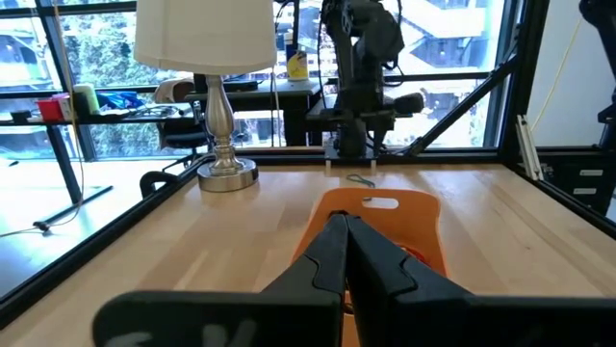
**Question:** How far does the surface at (58,245) lie from the point of view of this shot in centimetres?
**Answer:** 234 cm

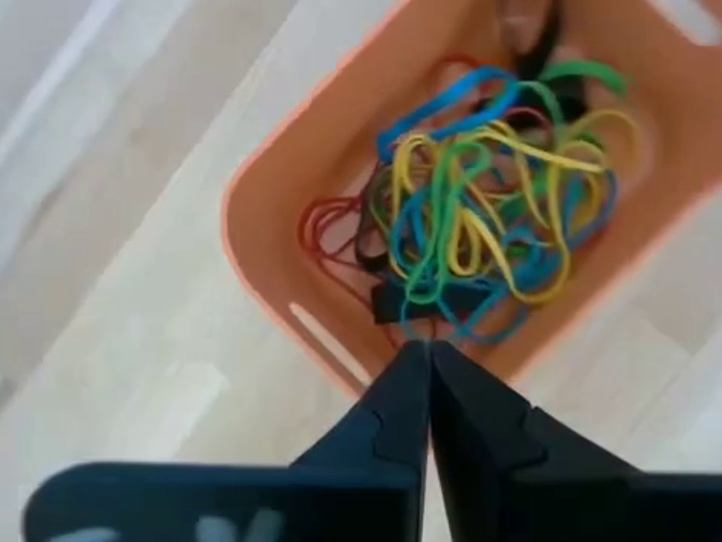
**Question:** How far does the surface at (551,72) lie from the point of view of this shot in centimetres?
**Answer:** 24 cm

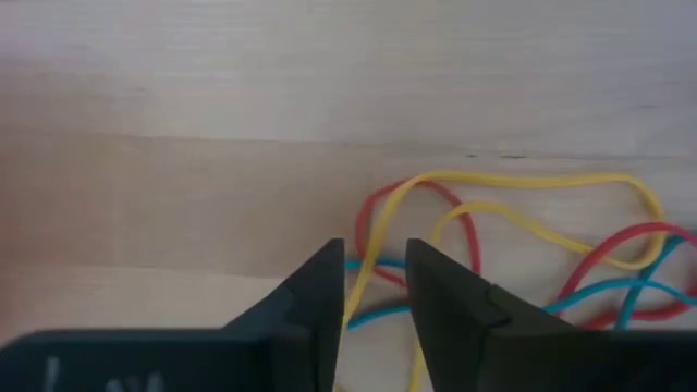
**Question:** How far does the surface at (199,31) lie from the point of view of this shot in centimetres?
**Answer:** 11 cm

